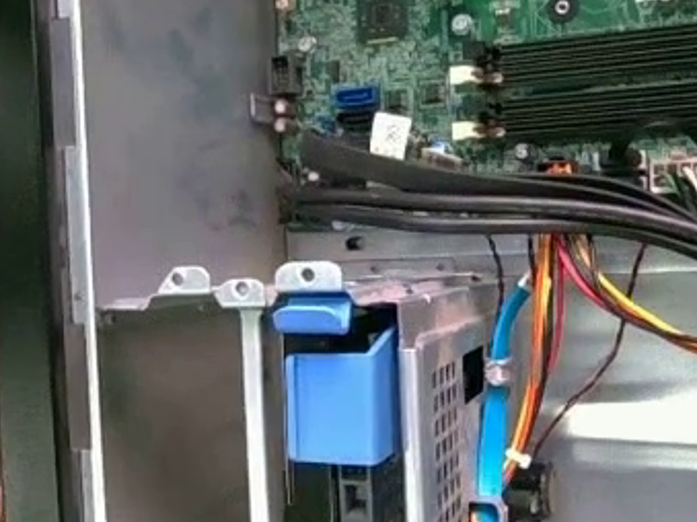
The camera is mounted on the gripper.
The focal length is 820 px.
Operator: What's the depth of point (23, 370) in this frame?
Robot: 20.4 centimetres
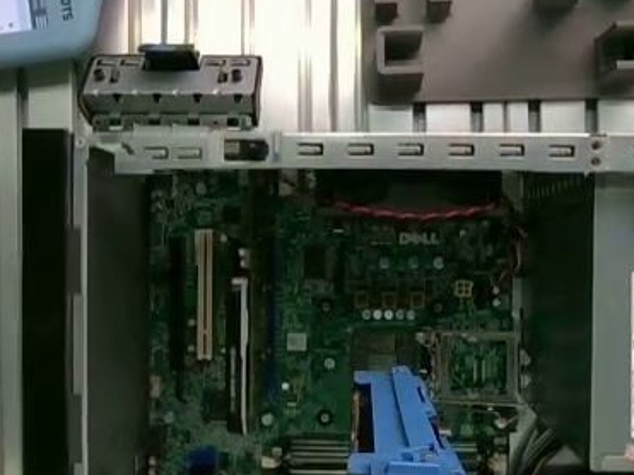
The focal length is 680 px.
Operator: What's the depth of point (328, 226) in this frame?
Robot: 45.3 centimetres
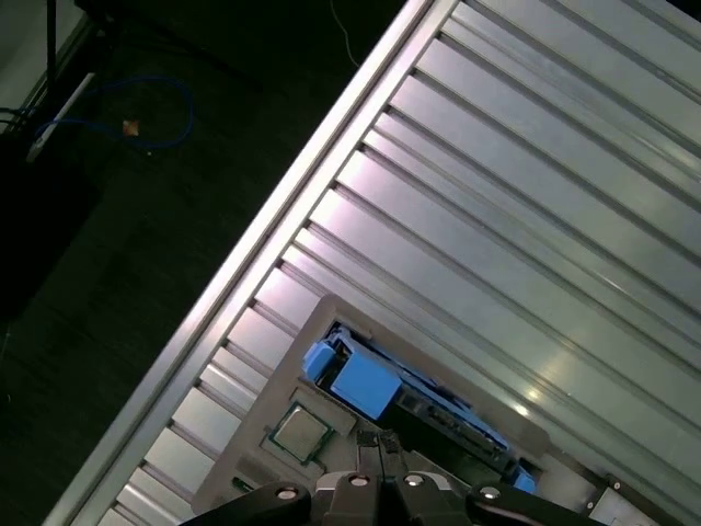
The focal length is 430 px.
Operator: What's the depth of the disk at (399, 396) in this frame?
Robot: 20.2 centimetres
